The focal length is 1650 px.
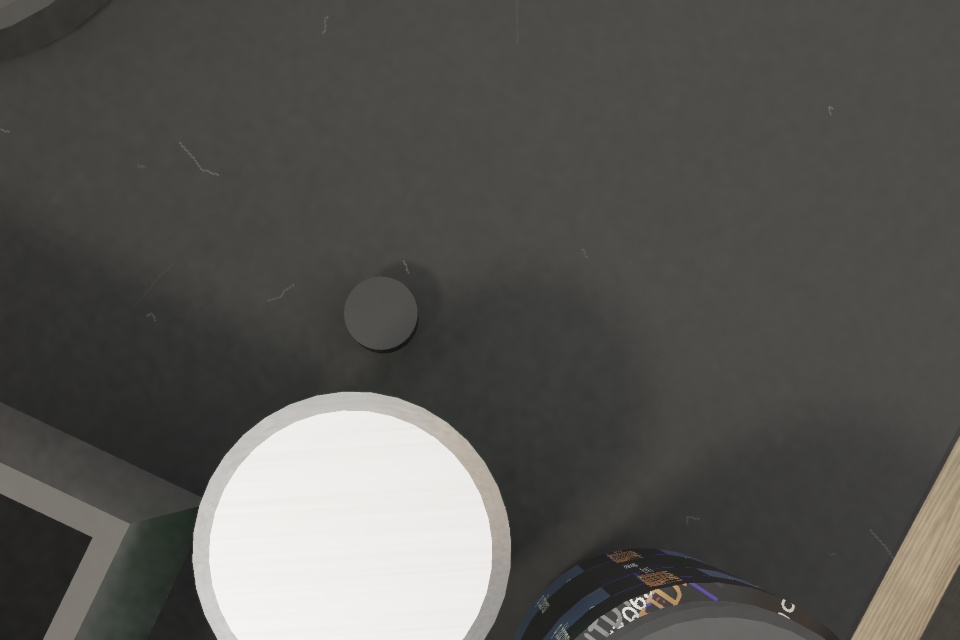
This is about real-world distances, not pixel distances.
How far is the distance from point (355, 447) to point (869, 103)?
0.209 meters

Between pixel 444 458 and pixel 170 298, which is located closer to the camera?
pixel 444 458

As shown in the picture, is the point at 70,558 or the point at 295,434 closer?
the point at 295,434

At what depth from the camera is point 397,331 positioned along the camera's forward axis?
0.444 meters

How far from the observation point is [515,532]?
18.09 inches

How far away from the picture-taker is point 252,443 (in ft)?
1.115

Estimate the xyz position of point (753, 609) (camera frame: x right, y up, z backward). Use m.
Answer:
(0.054, -0.057, -0.325)

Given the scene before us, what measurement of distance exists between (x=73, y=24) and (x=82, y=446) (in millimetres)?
118

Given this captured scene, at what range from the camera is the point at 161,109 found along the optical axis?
466mm

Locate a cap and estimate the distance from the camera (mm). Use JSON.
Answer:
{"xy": [381, 315], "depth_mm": 444}

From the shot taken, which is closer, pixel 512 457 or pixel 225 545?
pixel 225 545

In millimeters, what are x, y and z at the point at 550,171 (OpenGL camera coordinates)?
(20, 42, -467)

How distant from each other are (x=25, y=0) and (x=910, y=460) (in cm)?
27.2

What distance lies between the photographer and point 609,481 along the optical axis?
461mm

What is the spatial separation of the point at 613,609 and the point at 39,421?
191 mm

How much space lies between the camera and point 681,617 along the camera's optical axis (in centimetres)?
32.3

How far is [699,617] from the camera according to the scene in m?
0.323

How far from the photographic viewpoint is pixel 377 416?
33.9 cm
